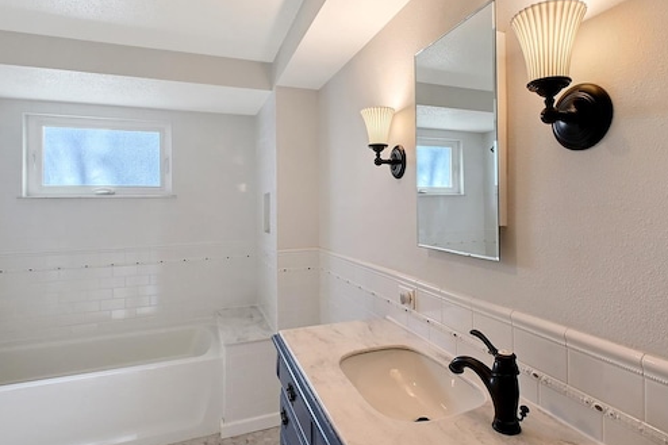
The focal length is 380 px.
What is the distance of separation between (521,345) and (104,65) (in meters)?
2.74

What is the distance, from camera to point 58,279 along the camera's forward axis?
3.28 metres

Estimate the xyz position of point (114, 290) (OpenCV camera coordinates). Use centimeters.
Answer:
(-181, 55, 339)

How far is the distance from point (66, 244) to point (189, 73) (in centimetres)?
178

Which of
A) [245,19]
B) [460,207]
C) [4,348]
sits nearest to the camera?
[460,207]

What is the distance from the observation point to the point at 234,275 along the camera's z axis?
364 centimetres

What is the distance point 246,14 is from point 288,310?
1.90m

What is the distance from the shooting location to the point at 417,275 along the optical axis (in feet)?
5.19

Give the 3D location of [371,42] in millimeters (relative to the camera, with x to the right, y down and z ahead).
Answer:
(197, -936, 1932)

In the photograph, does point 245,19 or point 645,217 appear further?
point 245,19

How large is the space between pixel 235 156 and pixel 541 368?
3155 millimetres

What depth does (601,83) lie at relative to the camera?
2.60 ft

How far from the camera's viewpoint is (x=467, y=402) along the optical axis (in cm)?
117

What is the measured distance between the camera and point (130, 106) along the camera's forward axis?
10.8ft

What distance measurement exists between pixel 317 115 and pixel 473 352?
2084 mm

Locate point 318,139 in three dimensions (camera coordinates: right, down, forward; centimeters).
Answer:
(-11, -61, 282)

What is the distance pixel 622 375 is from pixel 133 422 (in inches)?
109

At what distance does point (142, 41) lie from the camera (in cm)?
243

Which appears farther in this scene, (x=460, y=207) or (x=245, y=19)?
(x=245, y=19)

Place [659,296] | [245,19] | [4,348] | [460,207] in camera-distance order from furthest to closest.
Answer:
[4,348] → [245,19] → [460,207] → [659,296]

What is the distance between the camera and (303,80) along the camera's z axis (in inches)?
102

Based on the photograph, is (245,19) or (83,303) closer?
(245,19)

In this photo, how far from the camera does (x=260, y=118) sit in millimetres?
3425
